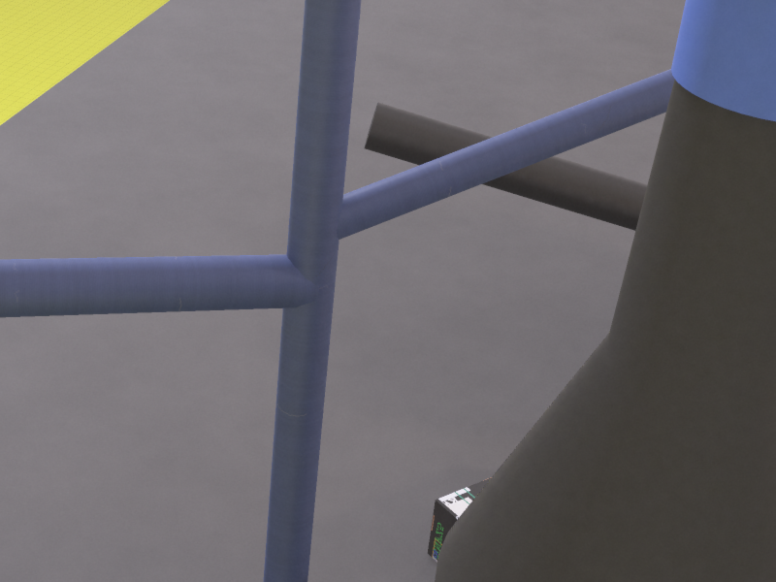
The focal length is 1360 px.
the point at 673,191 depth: 7.8 inches
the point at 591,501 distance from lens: 8.4 inches
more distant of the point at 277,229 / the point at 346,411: The point at 277,229
